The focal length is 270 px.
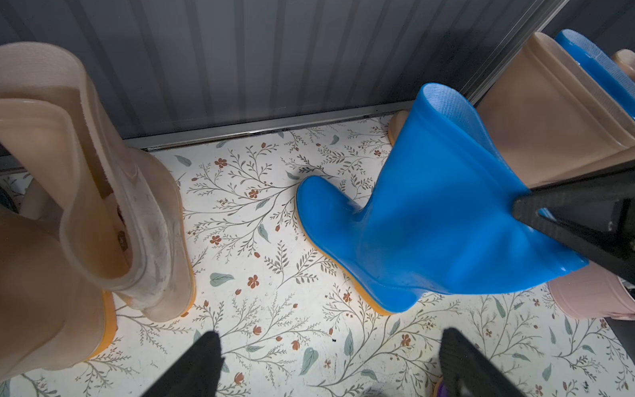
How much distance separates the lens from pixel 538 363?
1.425 ft

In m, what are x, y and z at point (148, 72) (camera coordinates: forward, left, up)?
(0.375, 0.232, 0.164)

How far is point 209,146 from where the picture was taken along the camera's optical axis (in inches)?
18.27

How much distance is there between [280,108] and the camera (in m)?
0.53

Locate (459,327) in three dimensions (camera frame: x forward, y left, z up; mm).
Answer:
(431, -231, -195)

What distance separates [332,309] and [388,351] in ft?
0.33

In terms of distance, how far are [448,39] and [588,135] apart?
1.034 feet

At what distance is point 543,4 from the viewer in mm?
504

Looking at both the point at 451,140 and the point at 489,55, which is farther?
the point at 489,55

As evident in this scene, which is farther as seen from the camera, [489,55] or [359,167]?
[489,55]

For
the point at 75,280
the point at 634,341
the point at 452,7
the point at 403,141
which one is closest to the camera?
the point at 403,141

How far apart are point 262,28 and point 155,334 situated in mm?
401

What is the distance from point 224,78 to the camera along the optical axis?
42.6cm

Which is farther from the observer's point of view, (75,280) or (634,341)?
(634,341)

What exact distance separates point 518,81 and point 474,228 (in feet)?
0.86

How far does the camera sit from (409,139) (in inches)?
9.21

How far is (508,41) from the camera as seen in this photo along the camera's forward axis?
578 millimetres

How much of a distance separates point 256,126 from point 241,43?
14.4 cm

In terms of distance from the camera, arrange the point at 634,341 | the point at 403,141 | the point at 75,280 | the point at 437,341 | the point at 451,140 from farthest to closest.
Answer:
the point at 634,341 → the point at 437,341 → the point at 75,280 → the point at 403,141 → the point at 451,140

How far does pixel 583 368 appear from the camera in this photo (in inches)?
17.58

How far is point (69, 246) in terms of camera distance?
12.8cm

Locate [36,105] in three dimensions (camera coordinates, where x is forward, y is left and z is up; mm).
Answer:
(156, 157, 49)

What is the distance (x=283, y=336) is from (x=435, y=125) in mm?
315
